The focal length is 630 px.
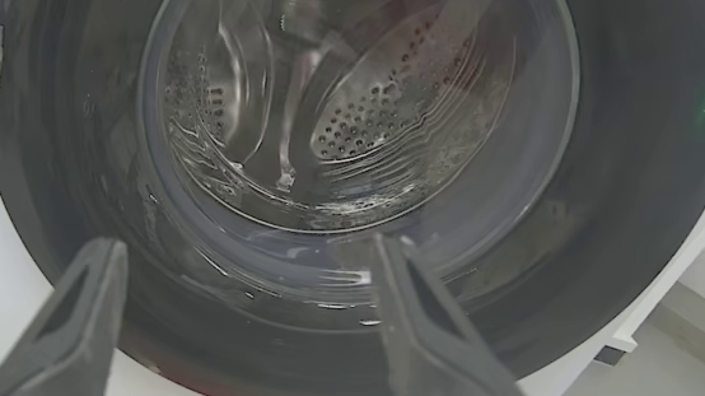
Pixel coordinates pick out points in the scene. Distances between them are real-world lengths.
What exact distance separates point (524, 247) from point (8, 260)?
1.341ft

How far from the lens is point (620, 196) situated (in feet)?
1.557

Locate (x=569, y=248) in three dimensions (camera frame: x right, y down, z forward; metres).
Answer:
(0.160, 0.038, 0.495)

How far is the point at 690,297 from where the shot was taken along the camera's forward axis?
181.0 centimetres

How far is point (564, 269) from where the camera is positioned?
1.637 feet

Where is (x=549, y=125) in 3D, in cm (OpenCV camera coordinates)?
(14.2, -5.3, 48.4)

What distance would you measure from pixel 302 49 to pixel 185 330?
239 millimetres

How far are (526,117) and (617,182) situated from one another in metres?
0.079

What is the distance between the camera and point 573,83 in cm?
45.2

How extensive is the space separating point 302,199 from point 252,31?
0.490 feet

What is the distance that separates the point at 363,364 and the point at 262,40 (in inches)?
10.72

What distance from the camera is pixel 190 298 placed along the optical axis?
19.05 inches

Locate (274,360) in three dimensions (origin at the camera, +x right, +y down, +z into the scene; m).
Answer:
(-0.065, 0.135, 0.512)

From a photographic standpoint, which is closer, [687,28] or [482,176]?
[687,28]

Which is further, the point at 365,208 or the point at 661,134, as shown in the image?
the point at 365,208

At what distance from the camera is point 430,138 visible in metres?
0.524

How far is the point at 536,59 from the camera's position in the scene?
0.466 meters

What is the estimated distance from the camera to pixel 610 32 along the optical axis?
427 millimetres

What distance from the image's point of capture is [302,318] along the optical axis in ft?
1.700

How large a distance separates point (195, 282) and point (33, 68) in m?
0.201

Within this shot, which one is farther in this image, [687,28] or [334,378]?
[334,378]
